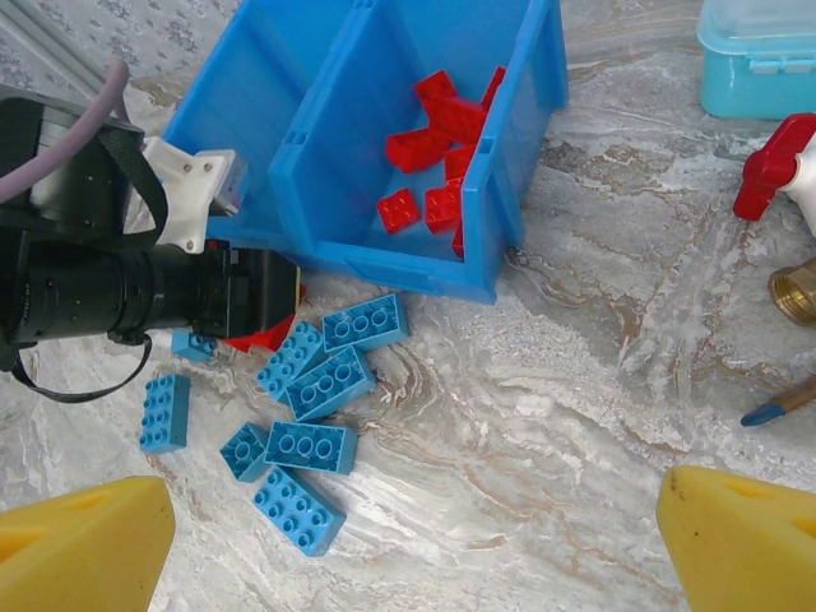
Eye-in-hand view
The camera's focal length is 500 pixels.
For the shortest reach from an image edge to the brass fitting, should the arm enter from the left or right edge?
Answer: Right.
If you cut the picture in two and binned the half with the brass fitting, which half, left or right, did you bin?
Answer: Right.
